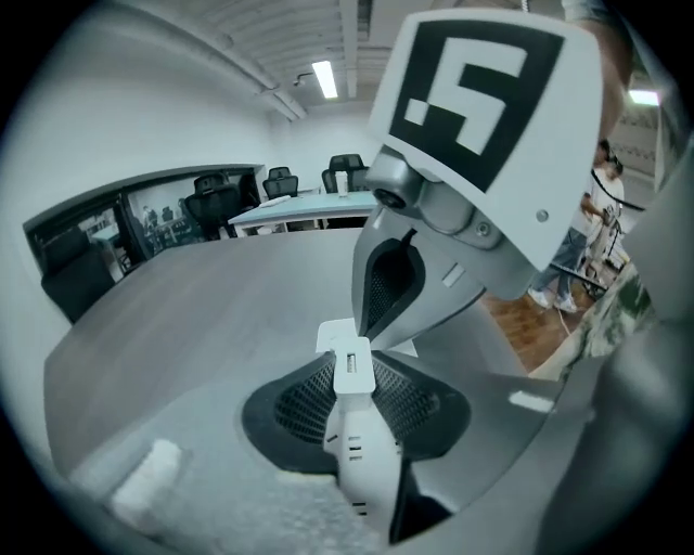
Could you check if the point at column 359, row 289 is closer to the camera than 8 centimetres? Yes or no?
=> No
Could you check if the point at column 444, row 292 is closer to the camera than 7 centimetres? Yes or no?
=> No
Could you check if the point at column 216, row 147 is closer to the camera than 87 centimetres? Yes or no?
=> No
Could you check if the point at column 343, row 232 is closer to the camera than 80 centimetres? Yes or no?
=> Yes
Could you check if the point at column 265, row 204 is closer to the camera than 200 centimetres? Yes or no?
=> Yes
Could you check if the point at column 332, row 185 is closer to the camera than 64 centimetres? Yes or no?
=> No
